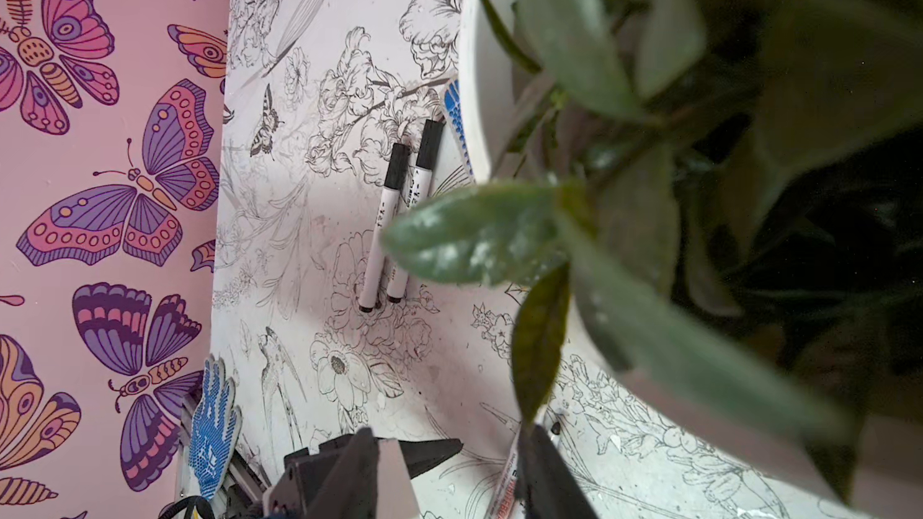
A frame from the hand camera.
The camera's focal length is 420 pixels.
Q: Would swinging the camera left bring the potted plant closer to the middle of the image?
A: no
Q: When the gripper slides sideways to push the potted plant, which side of the gripper leads, right or left, from the camera's view?
A: right
